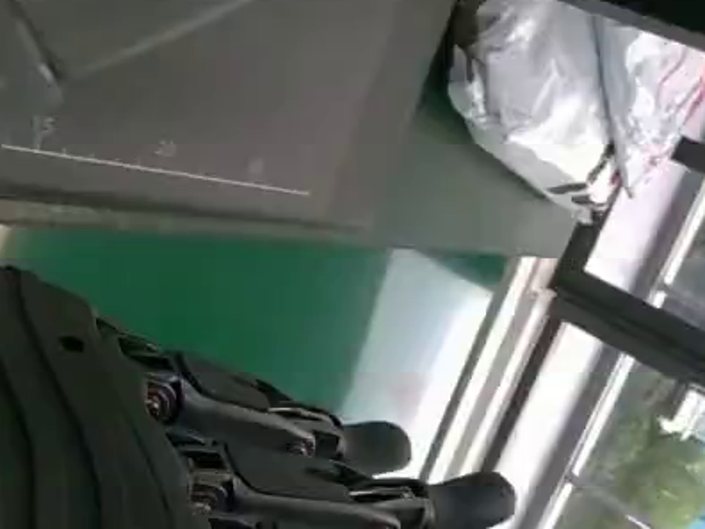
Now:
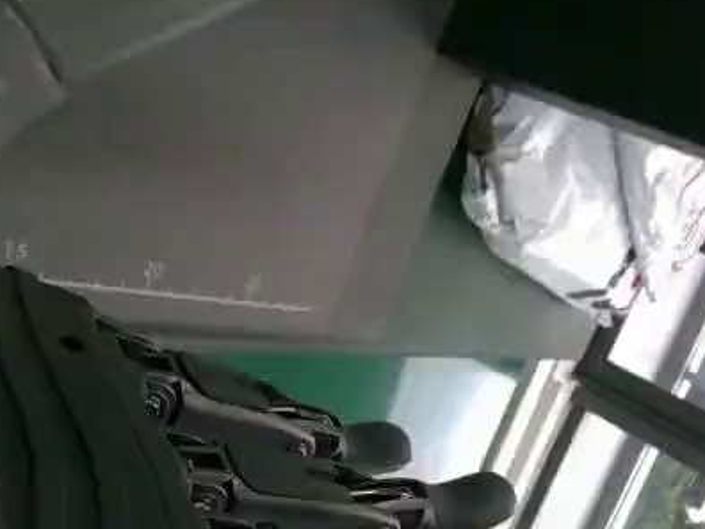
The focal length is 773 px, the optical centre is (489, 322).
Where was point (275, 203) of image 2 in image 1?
[272, 87]
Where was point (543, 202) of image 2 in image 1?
[527, 93]
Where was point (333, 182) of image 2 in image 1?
[327, 68]
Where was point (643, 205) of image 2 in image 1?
[623, 98]
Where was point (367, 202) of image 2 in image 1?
[359, 89]
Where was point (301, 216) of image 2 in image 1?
[297, 101]
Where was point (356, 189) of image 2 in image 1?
[348, 76]
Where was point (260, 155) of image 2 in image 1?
[258, 38]
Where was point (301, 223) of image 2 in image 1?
[297, 108]
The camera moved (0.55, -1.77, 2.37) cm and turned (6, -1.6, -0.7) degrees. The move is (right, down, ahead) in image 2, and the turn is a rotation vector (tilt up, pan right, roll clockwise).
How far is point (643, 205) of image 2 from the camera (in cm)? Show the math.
In image 1: (623, 98)
Lens distortion: small
Corrected for the turn = (623, 98) rotated by (-6, 1.6, 0.7) degrees = (644, 184)
Disparity in y = 184 − 205 = -21 px
Pixels from centre = 184 − 322 = -138 px
Depth = (focal length × move down − pixels from centre × move ahead) ÷ disparity = (773 × (-1.77) − (-138) × 2.37) ÷ (-21) = (-1368.21 − (-327.06)) ÷ (-21) = -1041.15 ÷ (-21) = 49.6 cm
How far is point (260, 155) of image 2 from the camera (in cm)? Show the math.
In image 1: (258, 38)
Lens distortion: small
Corrected for the turn = (258, 38) rotated by (-6, 1.6, 0.7) degrees = (291, 126)
Disparity in x = 291 − 260 = 31 px
Pixels from centre = 291 − 489 = -198 px
Depth = (focal length × move right − pixels from centre × move ahead) ÷ disparity = (773 × 0.55 − (-198) × 2.37) ÷ 31 = (425.15 − (-469.26)) ÷ 31 = 894.41 ÷ 31 = 28.9 cm
